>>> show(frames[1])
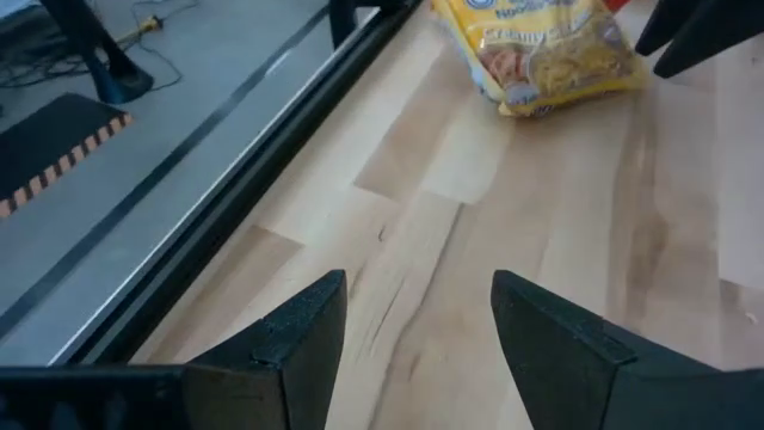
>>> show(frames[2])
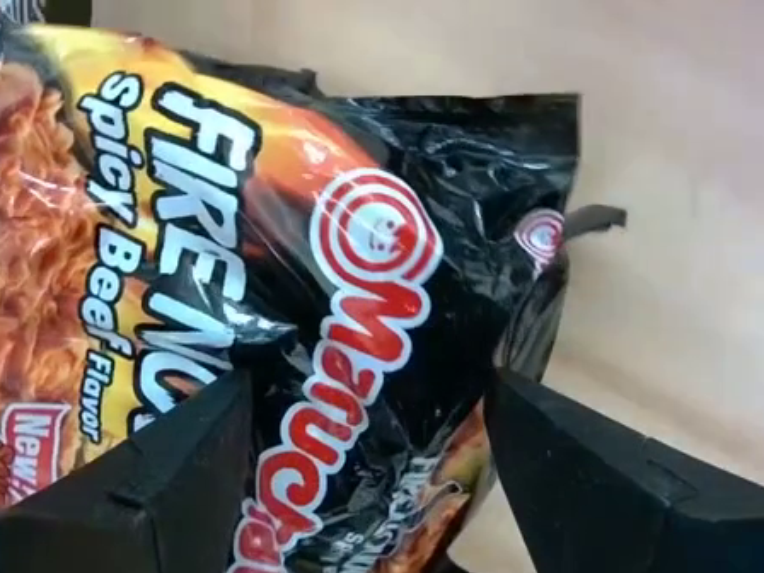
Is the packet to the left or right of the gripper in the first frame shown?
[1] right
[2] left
1
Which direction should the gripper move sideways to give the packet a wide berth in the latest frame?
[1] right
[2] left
1
